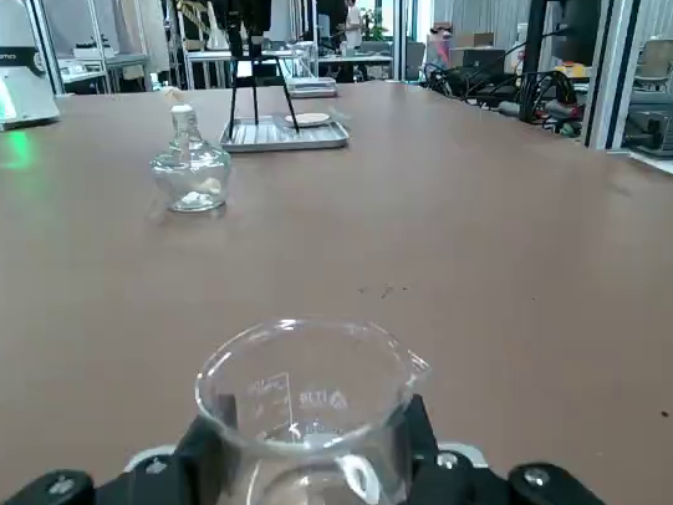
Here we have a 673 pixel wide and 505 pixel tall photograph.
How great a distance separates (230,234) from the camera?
0.417 meters

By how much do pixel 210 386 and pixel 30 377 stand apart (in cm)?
14.8

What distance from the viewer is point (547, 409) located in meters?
0.215

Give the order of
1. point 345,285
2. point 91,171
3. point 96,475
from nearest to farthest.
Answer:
point 96,475 → point 345,285 → point 91,171

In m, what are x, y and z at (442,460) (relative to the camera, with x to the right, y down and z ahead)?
(0.023, 0.045, 0.104)

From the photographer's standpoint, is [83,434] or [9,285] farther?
[9,285]

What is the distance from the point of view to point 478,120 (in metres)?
0.937

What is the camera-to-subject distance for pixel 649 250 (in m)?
0.368

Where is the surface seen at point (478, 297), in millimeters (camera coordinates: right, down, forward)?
(91, 29, 308)

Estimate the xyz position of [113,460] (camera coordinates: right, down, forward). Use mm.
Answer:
(-90, 84, 196)

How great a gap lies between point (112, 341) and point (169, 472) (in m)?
0.193

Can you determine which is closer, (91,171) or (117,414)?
(117,414)

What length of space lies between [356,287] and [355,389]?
15.8 centimetres

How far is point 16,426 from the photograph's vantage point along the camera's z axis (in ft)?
0.706

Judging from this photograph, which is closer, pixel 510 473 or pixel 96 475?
pixel 510 473

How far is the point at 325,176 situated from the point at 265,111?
1.931 ft

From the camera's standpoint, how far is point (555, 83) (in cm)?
99.1

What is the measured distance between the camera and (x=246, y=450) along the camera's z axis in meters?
0.131

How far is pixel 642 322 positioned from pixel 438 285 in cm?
12.1

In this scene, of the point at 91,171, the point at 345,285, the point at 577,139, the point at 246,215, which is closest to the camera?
the point at 345,285

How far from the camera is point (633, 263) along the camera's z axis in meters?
0.348

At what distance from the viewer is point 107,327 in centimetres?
28.8

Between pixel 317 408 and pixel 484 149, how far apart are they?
0.607 m
